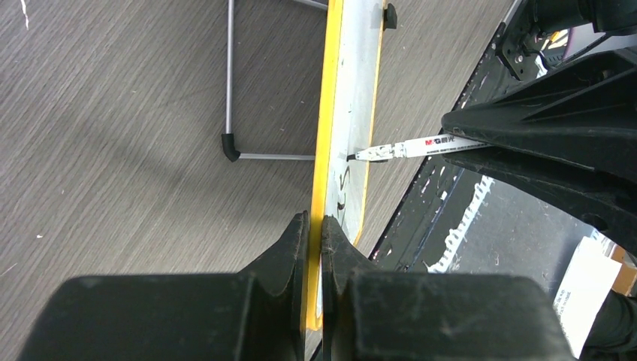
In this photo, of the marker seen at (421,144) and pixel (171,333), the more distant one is the marker seen at (421,144).
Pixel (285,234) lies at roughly 12 centimetres from the camera.
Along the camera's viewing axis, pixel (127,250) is 27 centimetres out.
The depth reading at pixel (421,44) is 38 centimetres.
